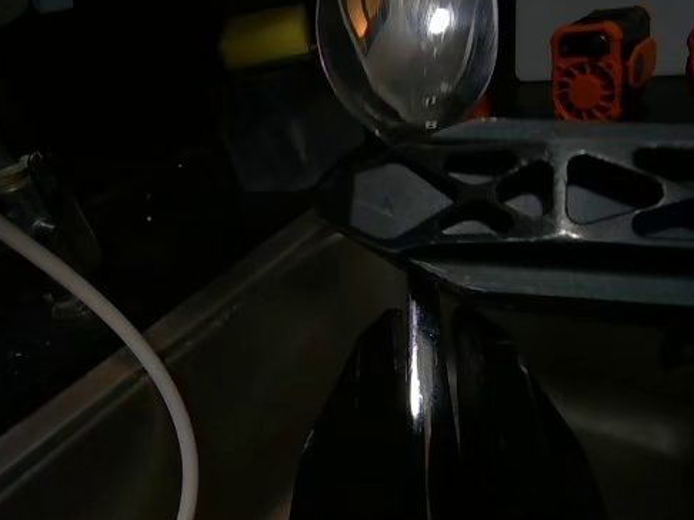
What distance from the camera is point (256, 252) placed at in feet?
1.559

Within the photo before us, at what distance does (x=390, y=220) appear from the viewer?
0.102 meters

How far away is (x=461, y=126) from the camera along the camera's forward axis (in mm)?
106

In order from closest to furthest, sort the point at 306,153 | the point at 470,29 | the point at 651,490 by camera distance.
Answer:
the point at 470,29 < the point at 651,490 < the point at 306,153

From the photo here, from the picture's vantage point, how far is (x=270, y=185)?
0.536 meters

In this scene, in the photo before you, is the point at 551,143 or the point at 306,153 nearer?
the point at 551,143

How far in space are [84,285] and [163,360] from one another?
7.8 cm

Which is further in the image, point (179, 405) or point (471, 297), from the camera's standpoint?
point (179, 405)

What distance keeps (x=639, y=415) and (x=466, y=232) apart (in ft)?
1.485

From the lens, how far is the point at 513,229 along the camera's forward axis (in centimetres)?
9.0

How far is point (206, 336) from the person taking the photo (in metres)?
0.425

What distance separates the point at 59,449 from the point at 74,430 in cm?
1.3

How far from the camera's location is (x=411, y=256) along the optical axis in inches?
3.82

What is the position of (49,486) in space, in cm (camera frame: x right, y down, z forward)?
(-17.8, 13.6, 35.1)

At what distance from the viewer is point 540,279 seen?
0.091 meters

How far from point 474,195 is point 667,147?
3.1 centimetres

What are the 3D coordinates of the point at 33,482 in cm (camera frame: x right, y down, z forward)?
(-18.4, 13.0, 34.4)
